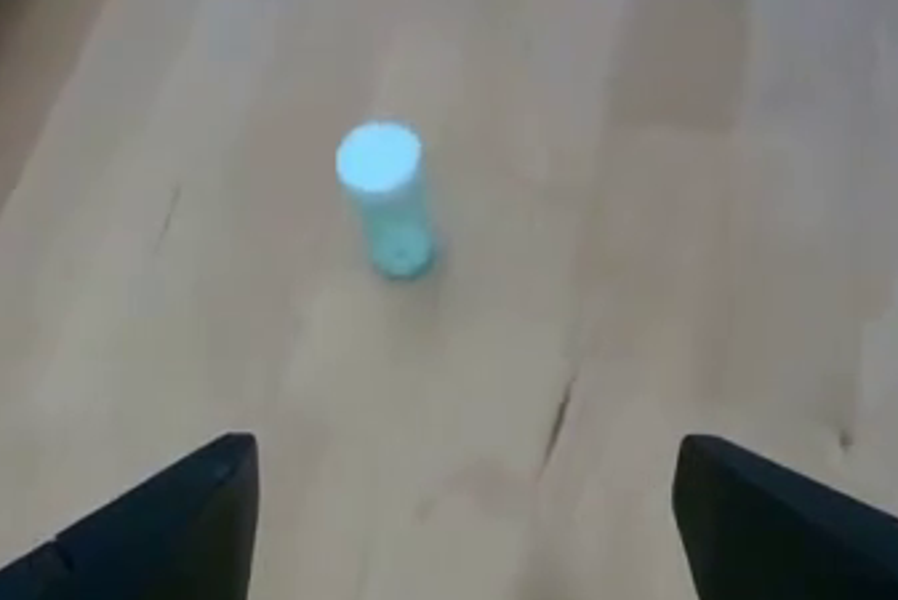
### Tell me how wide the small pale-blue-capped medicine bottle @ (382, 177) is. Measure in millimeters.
22

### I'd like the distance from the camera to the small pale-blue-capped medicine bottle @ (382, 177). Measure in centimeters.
26.5

